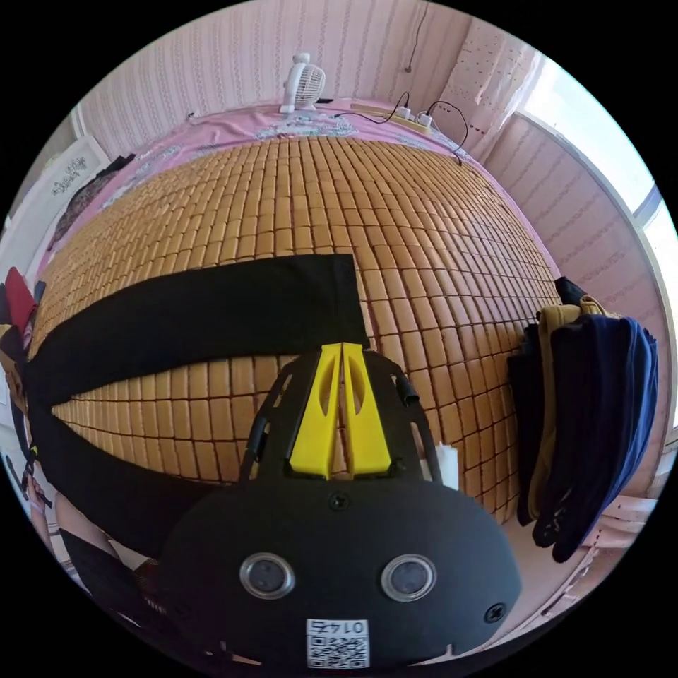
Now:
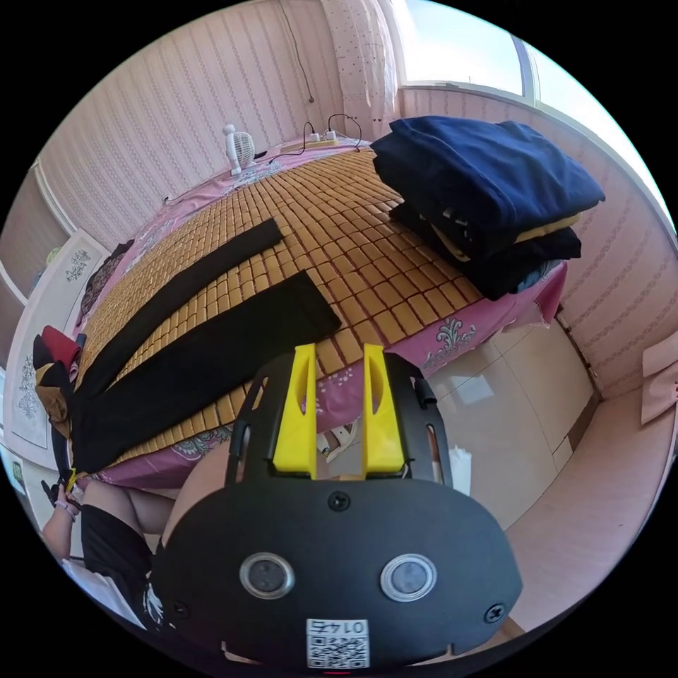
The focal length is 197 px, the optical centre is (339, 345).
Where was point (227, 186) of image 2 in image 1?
[267, 125]
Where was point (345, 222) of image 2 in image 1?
[459, 358]
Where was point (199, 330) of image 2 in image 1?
[191, 488]
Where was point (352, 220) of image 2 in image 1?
[468, 360]
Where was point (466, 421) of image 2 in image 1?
hidden
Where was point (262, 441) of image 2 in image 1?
on the gripper
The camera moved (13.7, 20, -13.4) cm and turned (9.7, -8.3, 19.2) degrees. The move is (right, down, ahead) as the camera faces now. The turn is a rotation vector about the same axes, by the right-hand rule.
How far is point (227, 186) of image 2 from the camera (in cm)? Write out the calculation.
In image 1: (267, 125)
Lens distortion: too large to triangulate
Depth ≈ 62.6 cm
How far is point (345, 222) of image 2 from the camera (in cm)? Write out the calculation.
In image 1: (459, 358)
Lens distortion: too large to triangulate
Depth ≈ 29.2 cm
